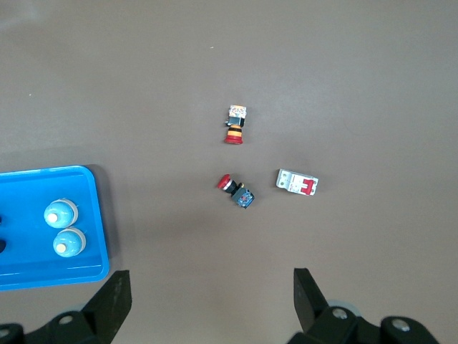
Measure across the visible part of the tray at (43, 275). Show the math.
True span: about 26.4 cm
Edges: (44, 169), (55, 284)
Span in pixels = sqrt((55 - 44)^2 + (284 - 169)^2) = 116 px
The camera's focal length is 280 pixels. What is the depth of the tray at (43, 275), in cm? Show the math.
Distance = focal length * true span / span in pixels = 280 * 26.4 / 116 = 63.7 cm
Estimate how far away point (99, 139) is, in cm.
60.6
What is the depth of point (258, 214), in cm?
62.0
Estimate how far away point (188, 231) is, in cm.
62.9
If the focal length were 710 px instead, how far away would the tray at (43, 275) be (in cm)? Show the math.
Distance = focal length * true span / span in pixels = 710 * 26.4 / 116 = 161.6 cm
